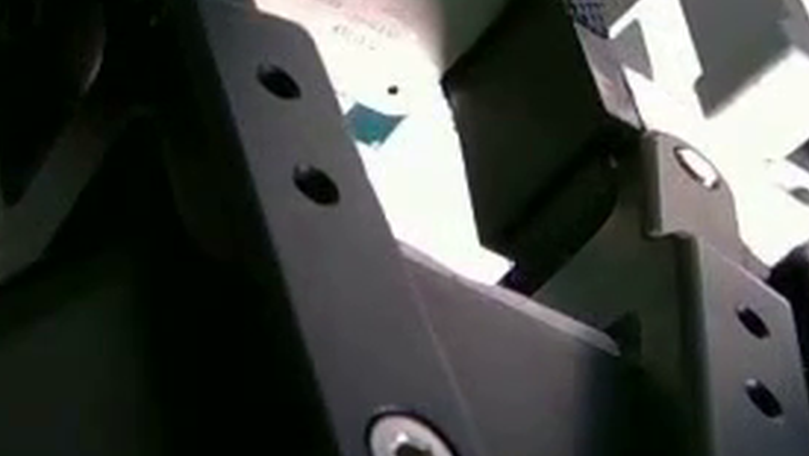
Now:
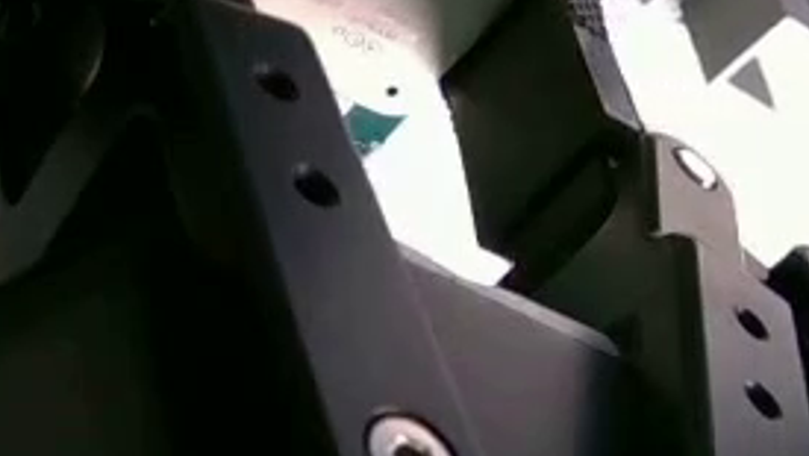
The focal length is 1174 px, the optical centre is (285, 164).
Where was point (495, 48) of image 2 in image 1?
on the gripper
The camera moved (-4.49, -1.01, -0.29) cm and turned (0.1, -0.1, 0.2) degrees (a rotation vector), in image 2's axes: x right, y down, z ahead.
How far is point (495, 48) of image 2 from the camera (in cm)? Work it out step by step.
Match in image 1: it moves with the camera, so can't triangulate
Estimated depth ~ 15.4 cm
